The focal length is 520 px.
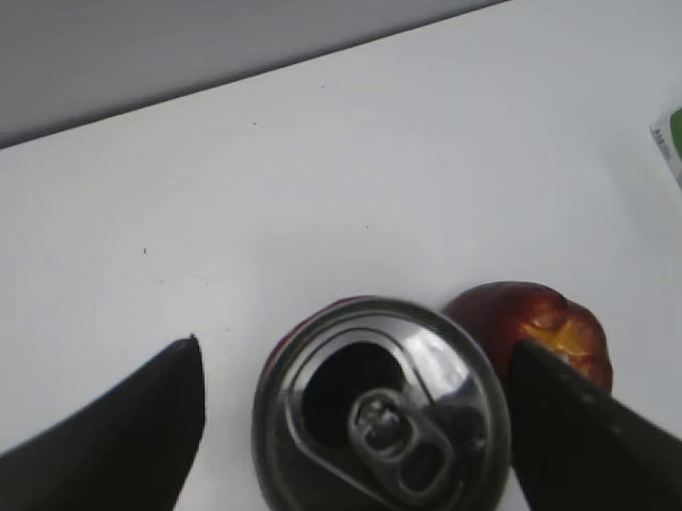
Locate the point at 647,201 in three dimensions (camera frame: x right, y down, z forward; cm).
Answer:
(17.2, -2.0, 29.7)

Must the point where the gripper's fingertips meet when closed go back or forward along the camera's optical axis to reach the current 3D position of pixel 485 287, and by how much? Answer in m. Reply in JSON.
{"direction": "forward", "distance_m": 0.109}

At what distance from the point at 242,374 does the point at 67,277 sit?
97mm

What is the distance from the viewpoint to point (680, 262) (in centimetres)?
28.8

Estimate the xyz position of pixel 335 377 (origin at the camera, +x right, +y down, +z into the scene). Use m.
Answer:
(-0.001, 0.031, 0.115)

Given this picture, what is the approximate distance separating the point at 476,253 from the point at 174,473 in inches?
8.20

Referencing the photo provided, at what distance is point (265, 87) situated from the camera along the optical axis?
0.971 ft

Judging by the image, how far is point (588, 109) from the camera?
31.1 centimetres

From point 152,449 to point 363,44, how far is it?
0.270 meters

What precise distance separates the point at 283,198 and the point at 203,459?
0.432ft

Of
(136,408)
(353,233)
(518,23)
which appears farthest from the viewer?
(518,23)

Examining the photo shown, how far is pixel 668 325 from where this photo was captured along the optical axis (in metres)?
0.278

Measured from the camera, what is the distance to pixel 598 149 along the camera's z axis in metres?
0.304

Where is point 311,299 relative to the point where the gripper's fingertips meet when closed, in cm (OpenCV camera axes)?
(-1.7, -0.1, 14.4)

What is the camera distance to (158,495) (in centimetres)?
9.7

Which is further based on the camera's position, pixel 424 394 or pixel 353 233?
pixel 353 233

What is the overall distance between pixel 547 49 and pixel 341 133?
140 mm

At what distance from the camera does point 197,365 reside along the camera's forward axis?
0.117 meters

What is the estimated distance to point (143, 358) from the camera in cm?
24.9

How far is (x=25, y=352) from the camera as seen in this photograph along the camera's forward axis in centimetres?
24.5

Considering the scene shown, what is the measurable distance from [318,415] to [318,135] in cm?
20.3

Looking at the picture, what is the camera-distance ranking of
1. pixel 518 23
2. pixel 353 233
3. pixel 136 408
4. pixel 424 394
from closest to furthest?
pixel 136 408
pixel 424 394
pixel 353 233
pixel 518 23

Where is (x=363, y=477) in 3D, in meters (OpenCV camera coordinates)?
(0.005, 0.049, 0.108)

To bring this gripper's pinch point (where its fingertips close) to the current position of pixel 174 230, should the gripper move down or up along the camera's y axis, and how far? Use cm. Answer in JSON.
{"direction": "up", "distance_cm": 3.6}

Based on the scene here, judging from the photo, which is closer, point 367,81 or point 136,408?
point 136,408

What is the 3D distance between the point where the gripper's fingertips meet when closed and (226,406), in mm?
146

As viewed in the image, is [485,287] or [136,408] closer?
[136,408]
